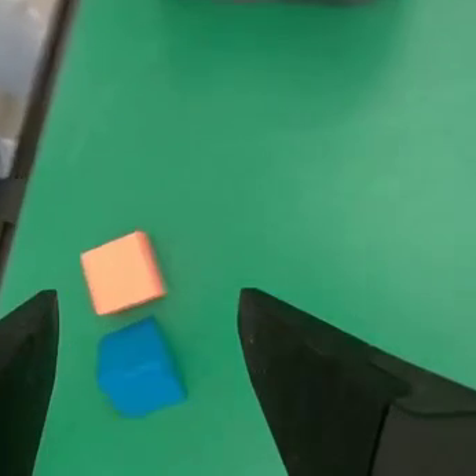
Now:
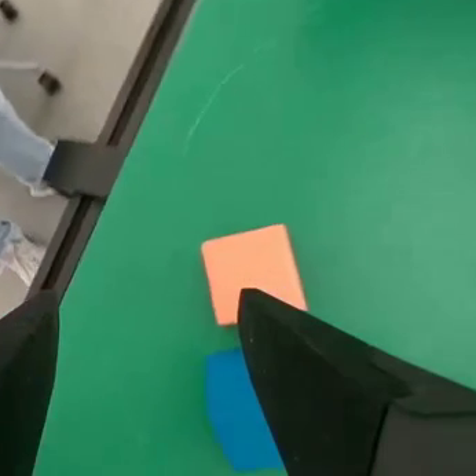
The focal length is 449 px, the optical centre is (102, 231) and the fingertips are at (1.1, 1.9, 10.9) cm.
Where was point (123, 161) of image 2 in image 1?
[25, 190]
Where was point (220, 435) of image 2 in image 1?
[108, 396]
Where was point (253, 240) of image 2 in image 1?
[117, 247]
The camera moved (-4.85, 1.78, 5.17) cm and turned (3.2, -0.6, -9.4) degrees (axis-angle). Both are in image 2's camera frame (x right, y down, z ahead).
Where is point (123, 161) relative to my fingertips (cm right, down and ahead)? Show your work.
Same point in image 1: (25, 190)
Lens distortion: small
Without the rotation = (25, 190) rotated by (-3.2, 0.6, 9.4) degrees = (36, 204)
Disparity in x = 36 - 123 = -87 px
Pixels from centre = 36 - 102 = -66 px
Depth = (focal length × move right - pixels from centre × move ahead) / disparity = (449 × (-4.85) - (-66) × 5.17) / (-87) = (-2177.65 - (-341.22)) / (-87) = -1836.43 / (-87) = 21.1 cm
Right of the camera = (x - centre x) × depth / focal length = (123 - 102) × 21.1 / 449 = 1.0 cm
Down from the camera = (y - centre y) × depth / focal length = (161 - 231) × 21.1 / 449 = -3.3 cm
Offset = (right, down, depth) - fingertips = (1.0, -3.3, 21.1) - (1.1, 1.9, 10.9) = (-0.1, -5.2, 10.2) cm
Between the fingers? no
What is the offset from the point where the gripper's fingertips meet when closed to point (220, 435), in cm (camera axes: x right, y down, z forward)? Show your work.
Same point in image 1: (108, 396)
Lens distortion: small
Without the rotation = (108, 396) rotated by (-3.2, 0.6, 9.4) degrees = (83, 424)
Disparity in x = 83 - 220 = -137 px
Pixels from centre = 83 - 102 = -19 px
Depth = (focal length × move right - pixels from centre × move ahead) / disparity = (449 × (-4.85) - (-19) × 5.17) / (-137) = (-2177.65 - (-98.23)) / (-137) = -2079.42 / (-137) = 15.2 cm
Right of the camera = (x - centre x) × depth / focal length = (220 - 102) × 15.2 / 449 = 4.0 cm
Down from the camera = (y - centre y) × depth / focal length = (435 - 231) × 15.2 / 449 = 6.9 cm
Offset = (right, down, depth) - fingertips = (4.0, 6.9, 15.2) - (1.1, 1.9, 10.9) = (2.9, 5.0, 4.3) cm
Between the fingers? no
